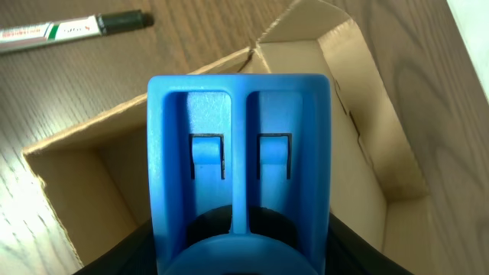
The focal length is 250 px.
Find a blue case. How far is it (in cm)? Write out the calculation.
Pixel: (240, 125)
Edges: (149, 174), (329, 174)
Apparent size = 329 - 149 = 180 px
Real size ~ 5.1 cm
Distance = focal length * real size / apparent size = 250 * 5.1 / 180 = 7.1 cm
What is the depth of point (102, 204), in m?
0.174
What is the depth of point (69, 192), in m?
0.141
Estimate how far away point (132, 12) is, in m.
0.216
